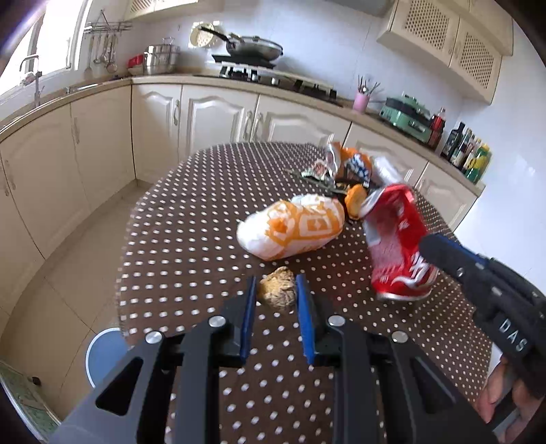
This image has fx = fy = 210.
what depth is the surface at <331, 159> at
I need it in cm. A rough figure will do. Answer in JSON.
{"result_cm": 31}
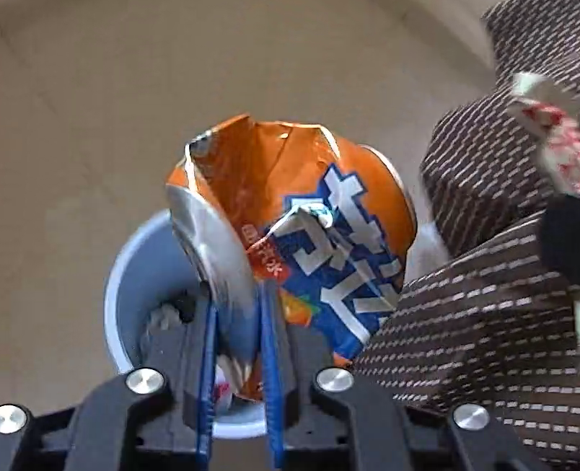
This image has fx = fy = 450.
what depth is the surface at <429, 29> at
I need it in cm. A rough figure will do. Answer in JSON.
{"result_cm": 108}
